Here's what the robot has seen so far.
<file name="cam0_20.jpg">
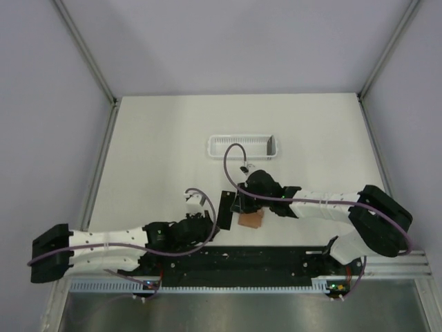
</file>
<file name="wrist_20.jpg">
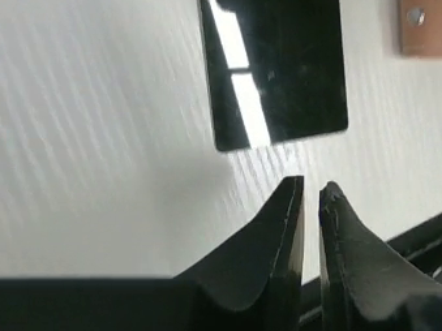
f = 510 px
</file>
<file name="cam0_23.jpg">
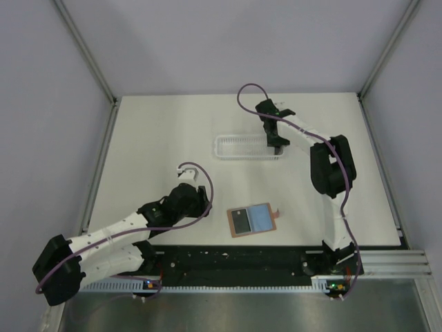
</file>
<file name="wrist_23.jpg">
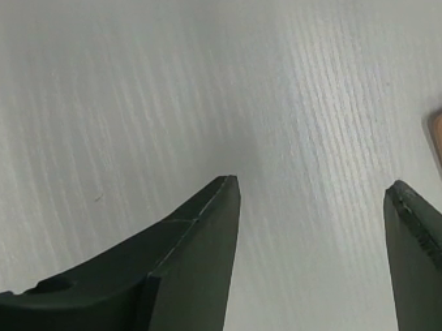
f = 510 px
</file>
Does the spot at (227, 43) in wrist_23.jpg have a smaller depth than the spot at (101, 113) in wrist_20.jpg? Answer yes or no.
no

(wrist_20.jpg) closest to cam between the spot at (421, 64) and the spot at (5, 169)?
the spot at (5, 169)

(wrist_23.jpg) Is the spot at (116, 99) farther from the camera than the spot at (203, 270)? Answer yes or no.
yes

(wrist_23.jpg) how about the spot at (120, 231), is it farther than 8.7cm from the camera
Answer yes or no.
yes

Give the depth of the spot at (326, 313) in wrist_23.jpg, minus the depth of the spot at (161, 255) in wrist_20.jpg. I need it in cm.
4.0cm

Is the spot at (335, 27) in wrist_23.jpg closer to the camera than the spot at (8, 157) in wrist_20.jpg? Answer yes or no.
no

